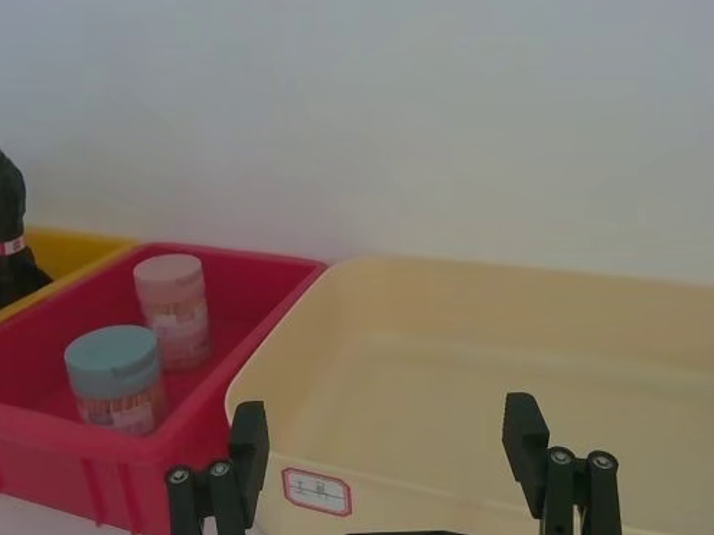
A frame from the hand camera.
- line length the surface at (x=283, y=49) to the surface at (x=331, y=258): 6.6 in
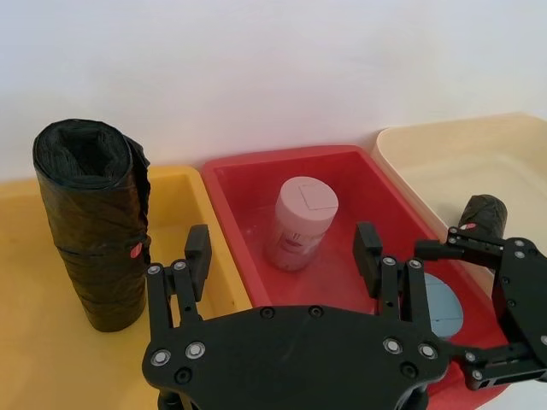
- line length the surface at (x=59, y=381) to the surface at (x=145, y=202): 5.7 in
